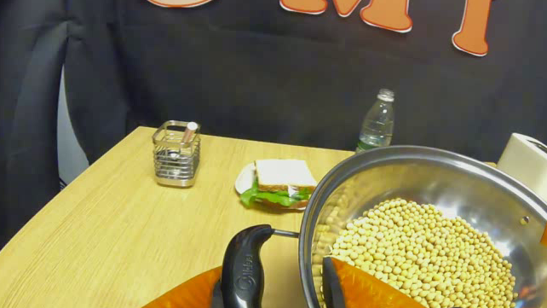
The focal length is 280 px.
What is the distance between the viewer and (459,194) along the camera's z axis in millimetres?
265

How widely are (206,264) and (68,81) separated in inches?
28.11

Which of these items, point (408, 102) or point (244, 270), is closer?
point (244, 270)

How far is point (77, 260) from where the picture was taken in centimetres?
26.6

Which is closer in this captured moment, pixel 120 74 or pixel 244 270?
pixel 244 270

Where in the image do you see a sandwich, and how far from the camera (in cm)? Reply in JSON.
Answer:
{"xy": [281, 181], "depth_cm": 45.5}

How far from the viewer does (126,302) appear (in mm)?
238

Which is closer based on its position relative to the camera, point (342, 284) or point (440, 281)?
point (342, 284)

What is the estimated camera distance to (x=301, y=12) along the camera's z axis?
593mm

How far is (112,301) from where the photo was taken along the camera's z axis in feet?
0.762

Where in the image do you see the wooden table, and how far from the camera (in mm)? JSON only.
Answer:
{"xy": [115, 236], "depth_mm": 327}

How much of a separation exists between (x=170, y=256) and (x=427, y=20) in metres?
0.803

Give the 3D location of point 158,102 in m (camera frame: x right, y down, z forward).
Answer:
(-0.360, -0.174, 0.779)

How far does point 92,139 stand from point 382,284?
89.5 centimetres

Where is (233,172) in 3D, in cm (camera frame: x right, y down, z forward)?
(-7.9, 4.3, 53.9)

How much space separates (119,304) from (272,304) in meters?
0.180

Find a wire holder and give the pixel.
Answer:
(176, 154)

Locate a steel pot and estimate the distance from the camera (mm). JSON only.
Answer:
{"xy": [464, 190], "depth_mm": 262}

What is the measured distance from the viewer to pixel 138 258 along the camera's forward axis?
30.4 centimetres

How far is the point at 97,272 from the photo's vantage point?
0.263 meters

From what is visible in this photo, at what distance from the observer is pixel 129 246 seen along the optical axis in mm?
320
